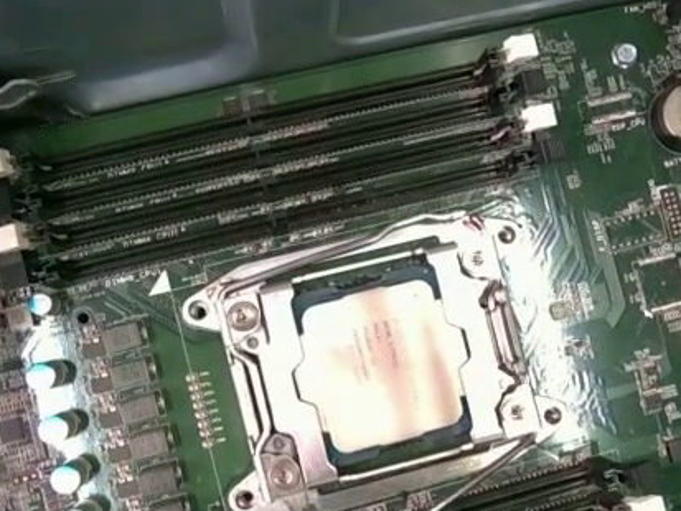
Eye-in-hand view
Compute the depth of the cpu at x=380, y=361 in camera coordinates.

Roughly 18.3 centimetres.

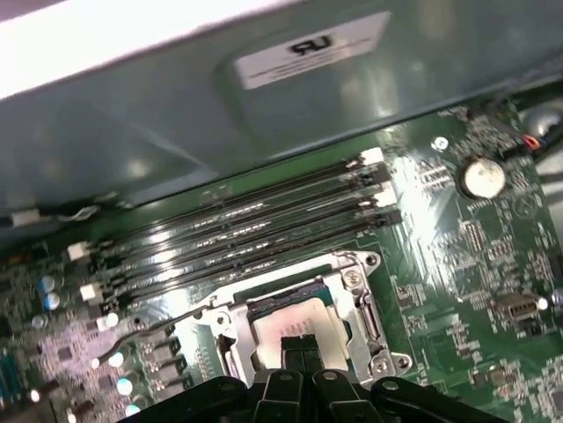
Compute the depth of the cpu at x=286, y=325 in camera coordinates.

Roughly 17.3 centimetres.

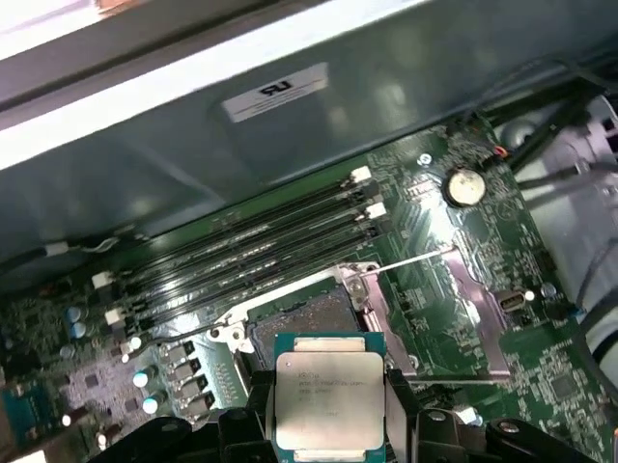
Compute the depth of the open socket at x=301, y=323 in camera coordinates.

Roughly 21.1 centimetres.

